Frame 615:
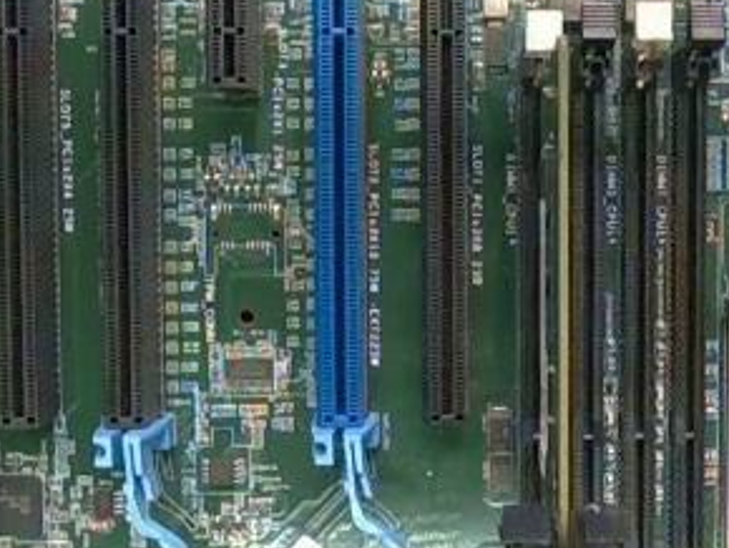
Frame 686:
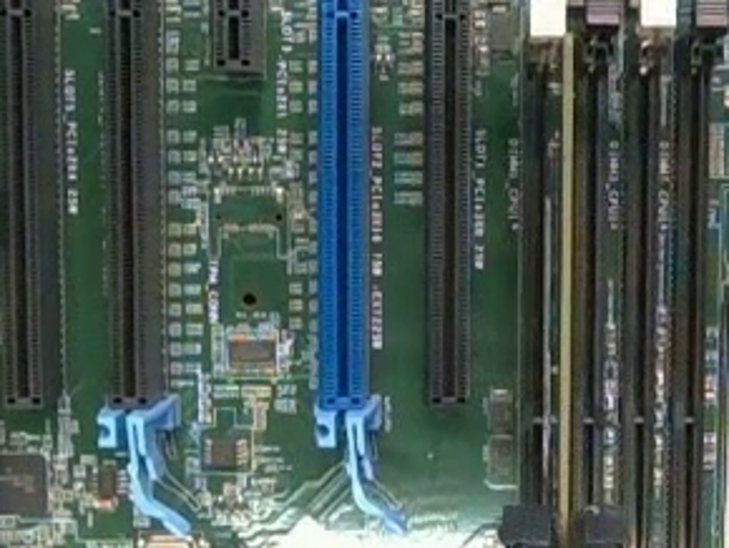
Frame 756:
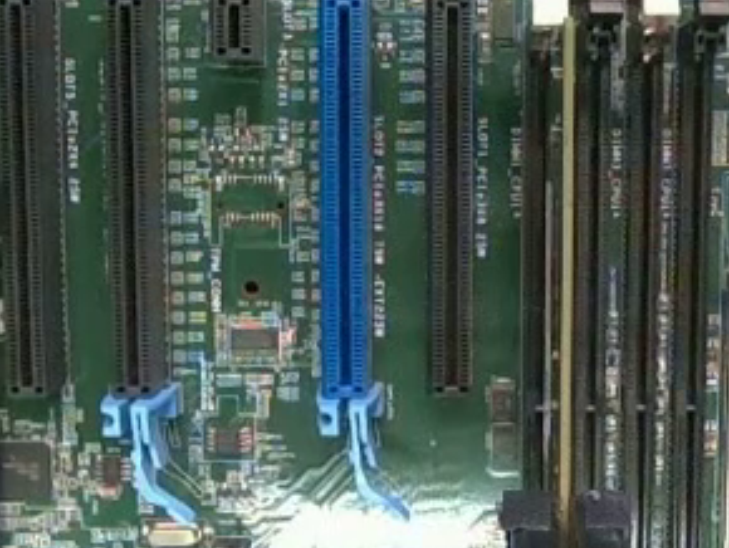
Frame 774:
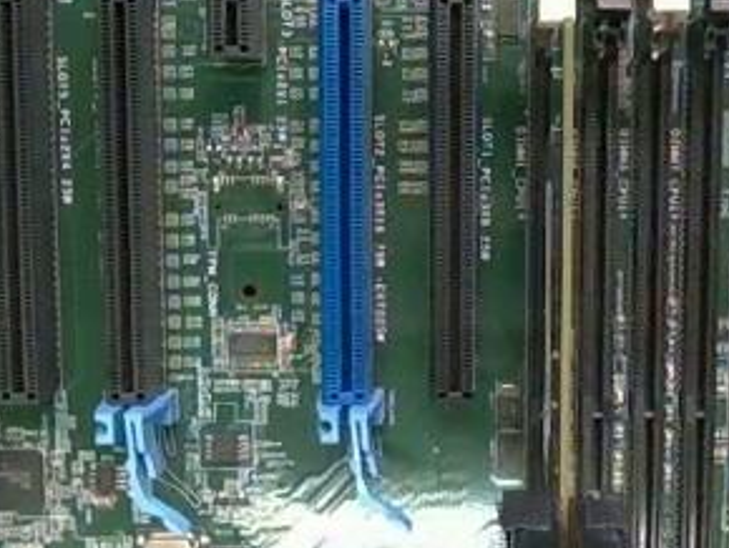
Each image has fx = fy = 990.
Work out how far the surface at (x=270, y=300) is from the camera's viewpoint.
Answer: 0.200 m
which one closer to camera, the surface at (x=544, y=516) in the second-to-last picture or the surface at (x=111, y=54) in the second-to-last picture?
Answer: the surface at (x=544, y=516) in the second-to-last picture
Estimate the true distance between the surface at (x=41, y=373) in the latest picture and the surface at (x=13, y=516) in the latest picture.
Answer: 0.033 m
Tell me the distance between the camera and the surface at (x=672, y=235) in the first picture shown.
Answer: 0.193 m
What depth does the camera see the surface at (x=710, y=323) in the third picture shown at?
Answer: 0.196 m
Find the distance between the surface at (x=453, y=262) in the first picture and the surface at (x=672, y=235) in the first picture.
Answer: 0.044 m
